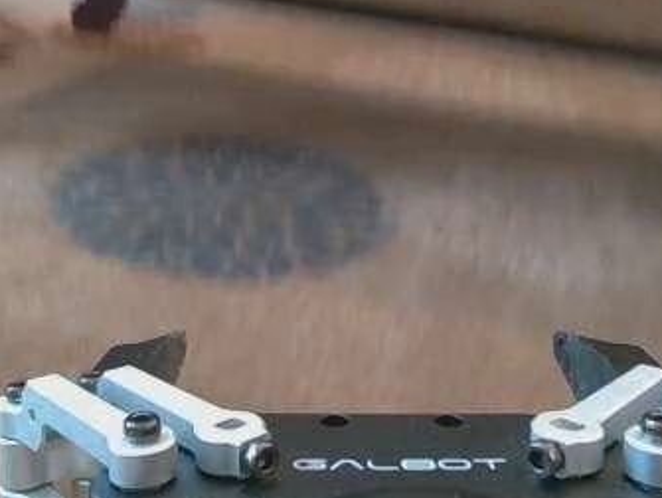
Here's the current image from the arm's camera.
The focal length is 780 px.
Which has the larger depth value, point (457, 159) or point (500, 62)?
Point (500, 62).

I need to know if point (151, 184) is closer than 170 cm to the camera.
Yes.

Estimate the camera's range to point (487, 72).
151.3 cm.

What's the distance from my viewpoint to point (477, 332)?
65.9 cm.

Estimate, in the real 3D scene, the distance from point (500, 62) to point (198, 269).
110.4 cm.

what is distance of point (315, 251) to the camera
75.5 cm.

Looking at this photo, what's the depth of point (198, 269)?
69.9 cm.

